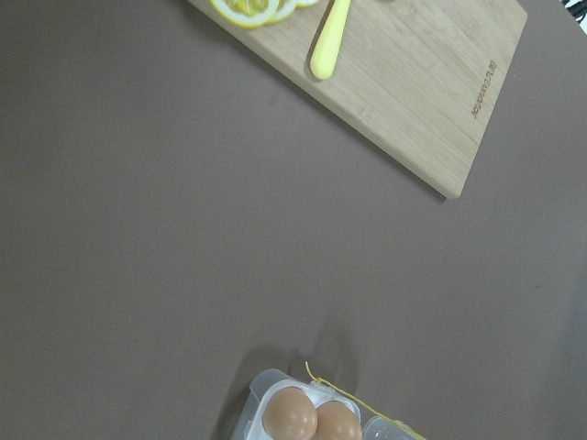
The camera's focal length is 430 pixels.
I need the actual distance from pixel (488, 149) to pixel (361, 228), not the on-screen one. 20.1 cm
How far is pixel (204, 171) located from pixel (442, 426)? 38.5 cm
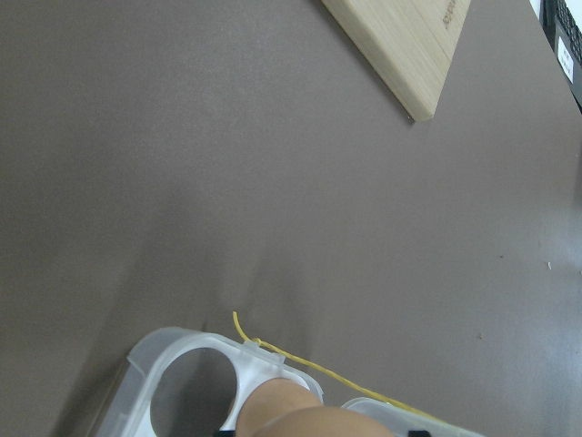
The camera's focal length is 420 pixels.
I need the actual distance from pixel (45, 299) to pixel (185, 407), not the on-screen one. 8.4 cm
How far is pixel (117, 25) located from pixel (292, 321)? 18.5 cm
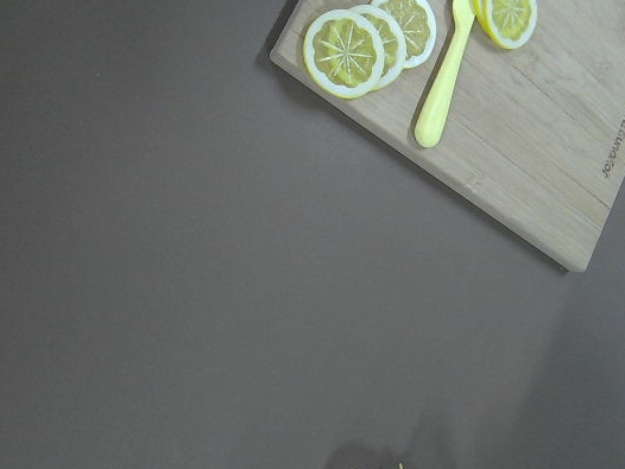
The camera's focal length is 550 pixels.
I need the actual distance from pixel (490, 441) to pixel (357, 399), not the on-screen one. 14.1 cm
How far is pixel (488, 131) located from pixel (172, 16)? 25.1 cm
